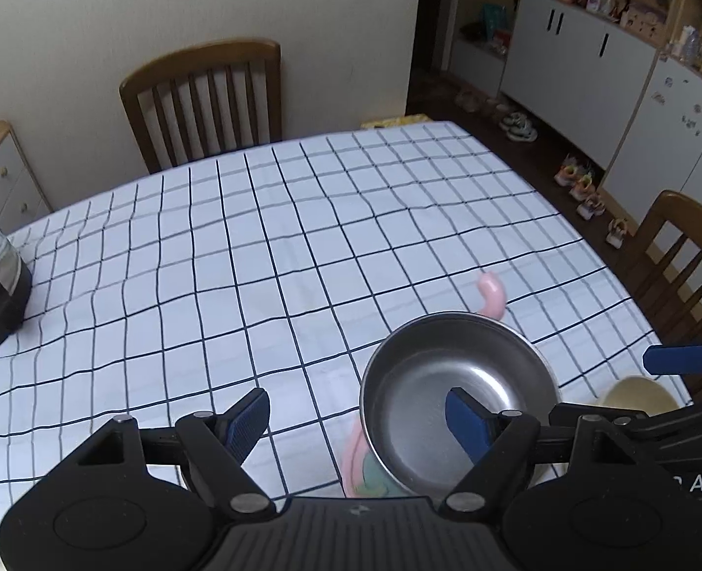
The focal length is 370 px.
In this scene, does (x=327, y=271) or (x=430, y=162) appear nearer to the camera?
(x=327, y=271)

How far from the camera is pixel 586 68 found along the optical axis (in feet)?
4.665

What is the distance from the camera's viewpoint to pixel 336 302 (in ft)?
1.039

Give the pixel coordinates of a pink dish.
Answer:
[358,466]

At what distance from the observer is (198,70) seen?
0.816 meters

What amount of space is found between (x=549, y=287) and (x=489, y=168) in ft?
0.670

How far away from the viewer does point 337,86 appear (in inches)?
41.30

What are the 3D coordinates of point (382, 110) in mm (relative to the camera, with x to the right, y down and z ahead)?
(107, -610, 1182)

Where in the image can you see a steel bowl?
(416, 405)

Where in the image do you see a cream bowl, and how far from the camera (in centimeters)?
(633, 397), 22.0 centimeters

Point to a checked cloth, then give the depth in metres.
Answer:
(264, 254), 0.348 metres

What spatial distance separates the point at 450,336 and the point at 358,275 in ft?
0.412

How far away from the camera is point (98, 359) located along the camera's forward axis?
270mm

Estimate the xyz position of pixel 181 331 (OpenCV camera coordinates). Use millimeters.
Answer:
(-146, 38, 292)

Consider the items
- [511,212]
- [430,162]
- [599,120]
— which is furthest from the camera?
[599,120]

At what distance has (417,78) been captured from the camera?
99.51 inches

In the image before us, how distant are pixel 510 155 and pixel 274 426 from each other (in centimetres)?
207.7

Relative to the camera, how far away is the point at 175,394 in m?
0.258

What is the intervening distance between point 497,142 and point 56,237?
218.3 centimetres

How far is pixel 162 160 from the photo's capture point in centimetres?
95.6
